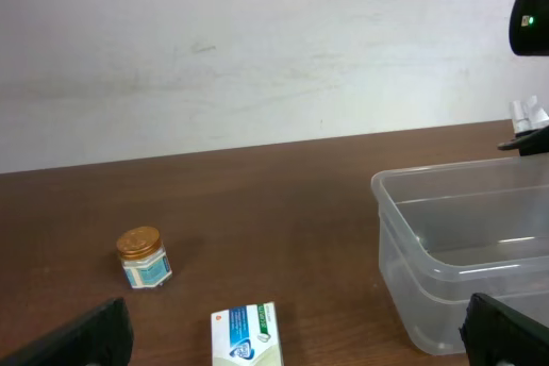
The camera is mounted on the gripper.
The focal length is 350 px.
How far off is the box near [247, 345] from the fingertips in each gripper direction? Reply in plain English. Approximately 0.039 meters to the left, 0.136 meters down and 0.104 meters forward.
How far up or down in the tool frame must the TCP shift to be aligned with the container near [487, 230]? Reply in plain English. For the arm to point straight at the container near [487, 230], its up/down shift in the tool frame is 0.113 meters down.
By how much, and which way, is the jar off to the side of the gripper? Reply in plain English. Just about 0.146 meters to the left.
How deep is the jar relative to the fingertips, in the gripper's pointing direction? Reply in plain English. 0.188 meters or so.
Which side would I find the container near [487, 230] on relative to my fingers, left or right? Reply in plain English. That's right.
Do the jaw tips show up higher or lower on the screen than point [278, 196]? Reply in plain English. The jaw tips are lower in the frame.
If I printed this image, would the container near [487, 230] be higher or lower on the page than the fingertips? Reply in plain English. In the image, the container near [487, 230] appears higher than the fingertips.
